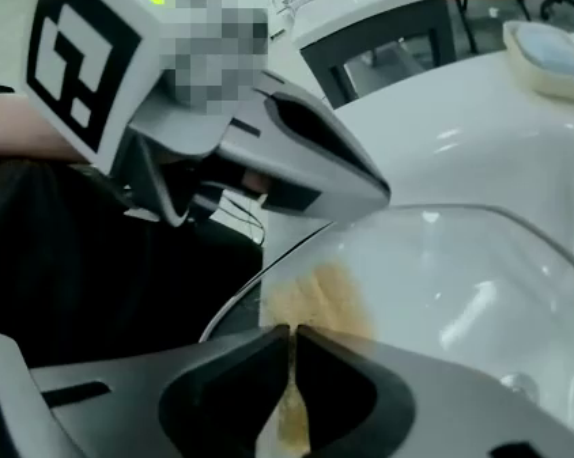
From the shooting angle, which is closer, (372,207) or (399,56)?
(372,207)

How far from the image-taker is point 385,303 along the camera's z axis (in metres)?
0.150

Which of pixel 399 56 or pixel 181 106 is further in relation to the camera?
pixel 399 56

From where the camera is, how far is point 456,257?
0.144m

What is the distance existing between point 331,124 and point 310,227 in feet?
0.243

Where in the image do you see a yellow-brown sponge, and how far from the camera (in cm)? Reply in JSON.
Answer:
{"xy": [317, 291], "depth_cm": 10.2}

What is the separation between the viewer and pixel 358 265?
15.0cm

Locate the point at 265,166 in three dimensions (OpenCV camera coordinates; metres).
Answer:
(-0.010, -0.030, 0.097)

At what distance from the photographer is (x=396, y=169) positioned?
0.464ft

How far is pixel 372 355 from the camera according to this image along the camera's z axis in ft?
0.186

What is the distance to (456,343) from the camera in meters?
0.135

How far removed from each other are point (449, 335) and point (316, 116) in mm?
209

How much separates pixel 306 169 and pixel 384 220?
8.5 cm

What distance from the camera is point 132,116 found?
66mm

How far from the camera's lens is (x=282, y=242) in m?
0.163

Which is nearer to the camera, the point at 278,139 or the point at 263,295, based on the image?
the point at 278,139

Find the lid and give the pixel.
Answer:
(494,280)

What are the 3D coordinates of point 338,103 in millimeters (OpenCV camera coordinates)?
(147, -367, 537)
